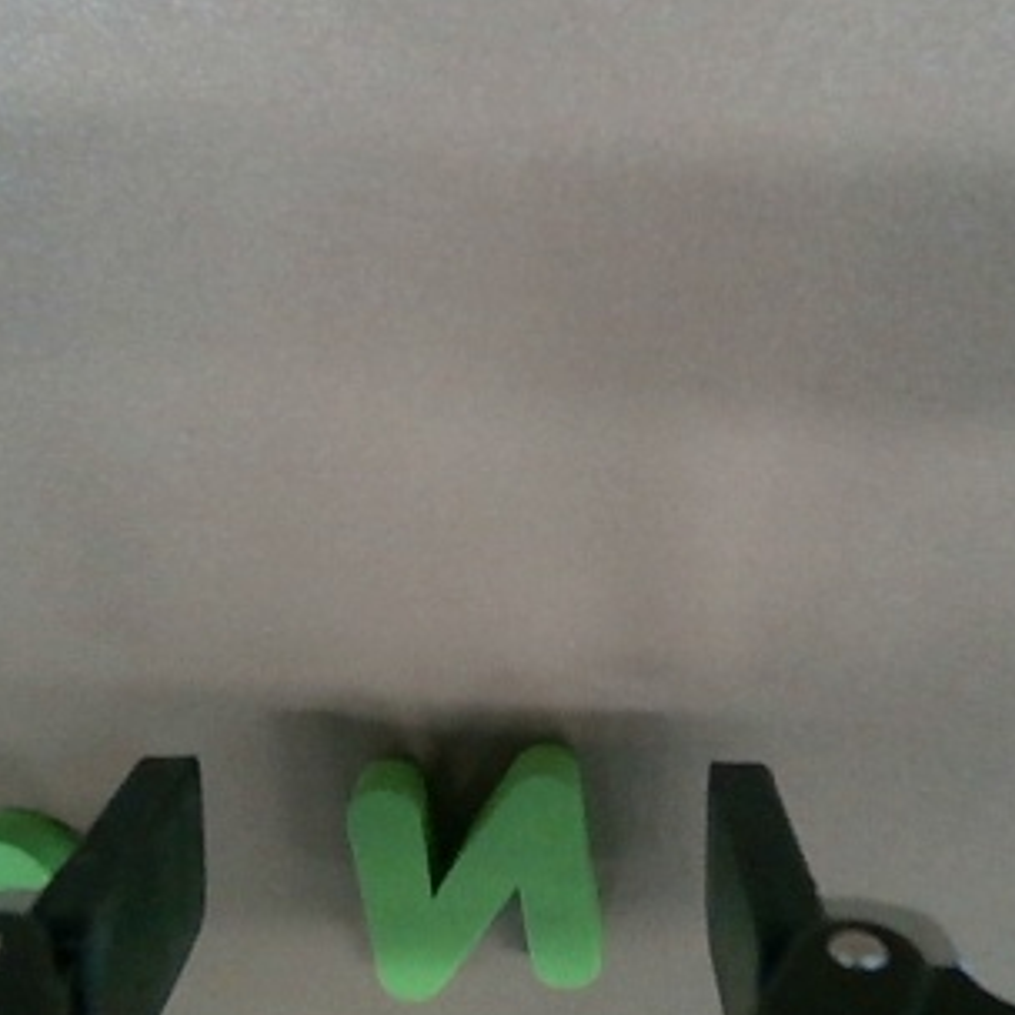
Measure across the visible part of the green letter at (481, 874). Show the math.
Physical size ~ 3.0 cm
Edges: (360, 887), (590, 863)
Size in pixels = sqrt((590 - 360)**2 + (887 - 863)**2) = 231 px
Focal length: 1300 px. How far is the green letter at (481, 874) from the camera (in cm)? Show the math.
Depth = focal length * physical size / size in pixels = 1300 * 3.0 / 231 = 16.9 cm
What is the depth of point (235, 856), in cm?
17.5
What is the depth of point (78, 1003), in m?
0.119
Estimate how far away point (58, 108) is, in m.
0.152
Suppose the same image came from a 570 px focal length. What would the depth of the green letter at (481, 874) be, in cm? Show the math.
Depth = focal length * physical size / size in pixels = 570 * 3.0 / 231 = 7.4 cm
